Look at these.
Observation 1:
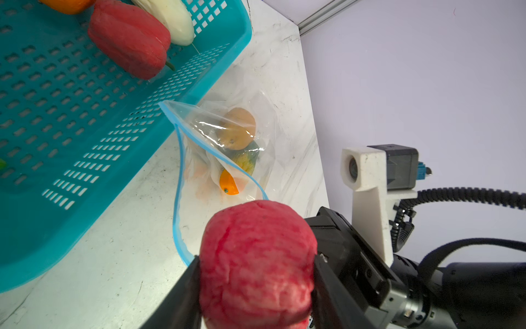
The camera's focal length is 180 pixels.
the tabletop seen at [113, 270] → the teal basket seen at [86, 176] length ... 0.123 meters
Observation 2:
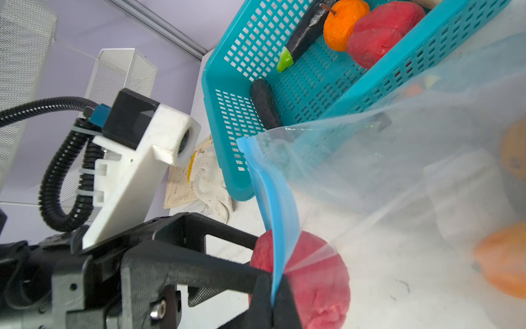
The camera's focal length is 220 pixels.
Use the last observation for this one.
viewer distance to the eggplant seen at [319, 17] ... 0.315 meters
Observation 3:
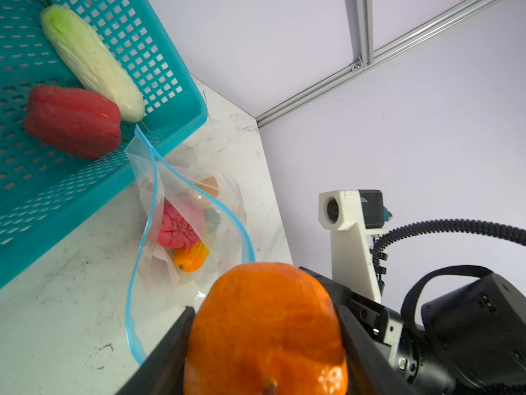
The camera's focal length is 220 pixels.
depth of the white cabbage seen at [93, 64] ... 0.262 meters
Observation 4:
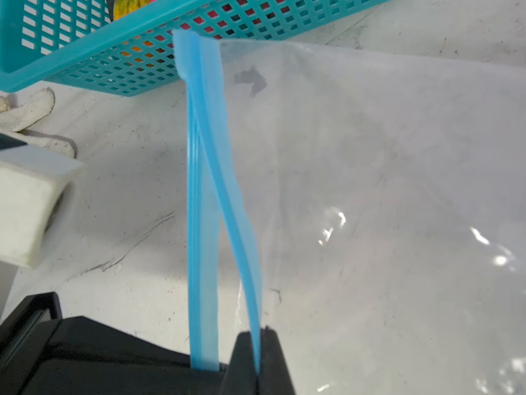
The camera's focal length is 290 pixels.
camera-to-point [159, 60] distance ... 0.229 meters
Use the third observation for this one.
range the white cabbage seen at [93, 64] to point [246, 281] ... 0.318 meters
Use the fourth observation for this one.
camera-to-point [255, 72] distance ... 0.250 meters
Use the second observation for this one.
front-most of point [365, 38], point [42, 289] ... point [42, 289]
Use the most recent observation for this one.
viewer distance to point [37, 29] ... 0.237 meters
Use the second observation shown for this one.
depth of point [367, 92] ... 0.172 meters
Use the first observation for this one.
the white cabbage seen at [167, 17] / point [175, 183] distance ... 0.212 meters
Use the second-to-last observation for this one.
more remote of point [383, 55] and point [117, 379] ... point [383, 55]
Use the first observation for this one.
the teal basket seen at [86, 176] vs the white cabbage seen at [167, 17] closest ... the teal basket
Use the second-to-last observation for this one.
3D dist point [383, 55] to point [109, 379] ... 0.872 meters
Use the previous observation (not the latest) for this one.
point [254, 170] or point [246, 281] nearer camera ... point [246, 281]
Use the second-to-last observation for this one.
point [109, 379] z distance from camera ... 0.232 meters
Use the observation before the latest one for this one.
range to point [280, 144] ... 0.808 meters
